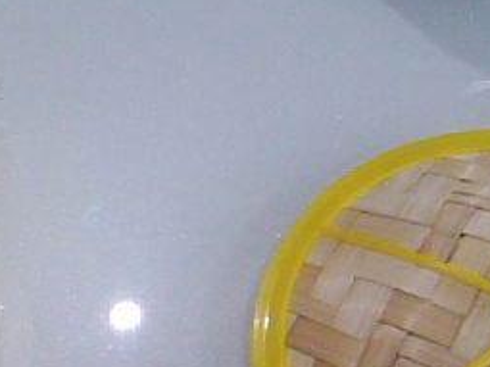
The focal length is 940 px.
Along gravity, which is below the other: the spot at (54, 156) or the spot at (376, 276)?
The one that's lower is the spot at (54, 156).
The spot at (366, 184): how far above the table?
Measured up from the table, the spot at (366, 184) is at 0.8 inches.
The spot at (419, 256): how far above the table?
The spot at (419, 256) is 1.4 inches above the table.
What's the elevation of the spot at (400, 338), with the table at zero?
The spot at (400, 338) is 1.3 inches above the table.
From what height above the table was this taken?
The lens's height over the table is 13.7 inches.
